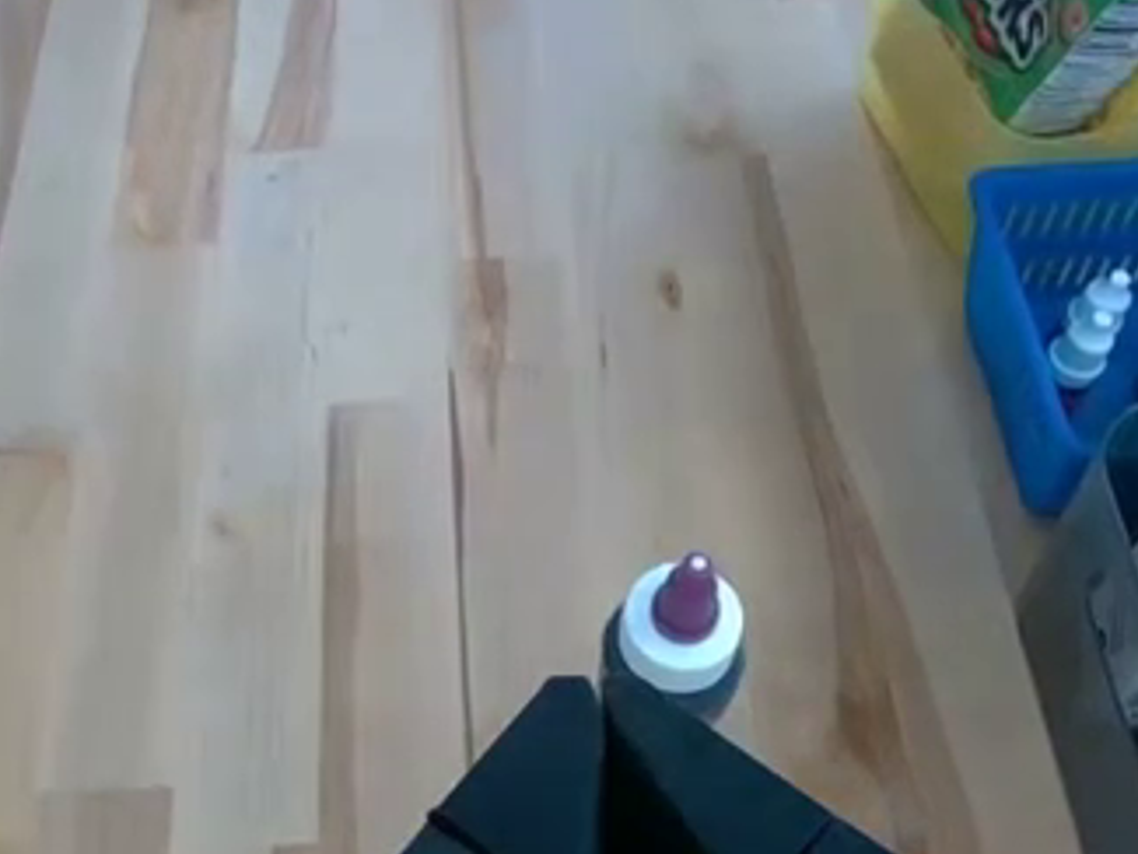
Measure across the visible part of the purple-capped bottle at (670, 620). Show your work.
True size: about 3.0 cm
Endpoints: (623, 598), (744, 654)
Apparent size = sqrt((744 - 623)^2 + (654 - 598)^2) = 133 px
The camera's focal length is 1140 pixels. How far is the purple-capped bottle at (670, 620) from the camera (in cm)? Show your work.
Depth = focal length * true size / apparent size = 1140 * 3.0 / 133 = 25.7 cm
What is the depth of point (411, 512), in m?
0.384
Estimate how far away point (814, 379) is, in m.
0.406
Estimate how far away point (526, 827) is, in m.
0.074
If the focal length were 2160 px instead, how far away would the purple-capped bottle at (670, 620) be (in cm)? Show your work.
Depth = focal length * true size / apparent size = 2160 * 3.0 / 133 = 48.7 cm
